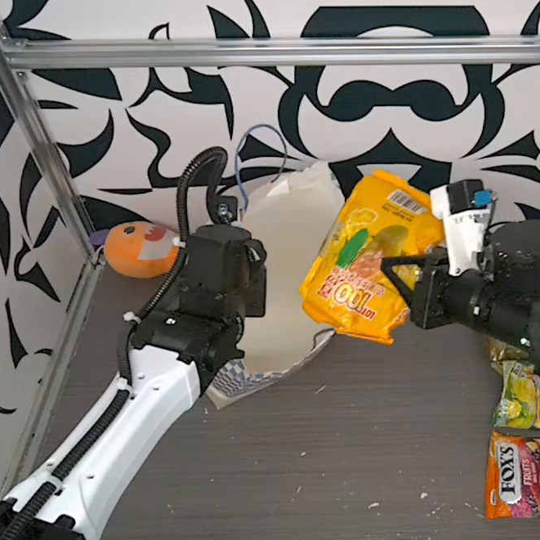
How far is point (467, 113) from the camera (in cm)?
106.2
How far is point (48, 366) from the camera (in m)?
1.127
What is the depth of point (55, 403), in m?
1.058
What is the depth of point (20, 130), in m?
1.033
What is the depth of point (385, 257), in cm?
68.8
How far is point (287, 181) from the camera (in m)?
0.933
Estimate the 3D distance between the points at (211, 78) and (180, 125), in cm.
10.9
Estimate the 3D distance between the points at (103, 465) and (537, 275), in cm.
37.7
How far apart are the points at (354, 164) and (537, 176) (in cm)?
34.6
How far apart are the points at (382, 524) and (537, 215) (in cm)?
67.9
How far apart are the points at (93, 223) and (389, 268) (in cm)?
79.5
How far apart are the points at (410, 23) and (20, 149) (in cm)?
67.5
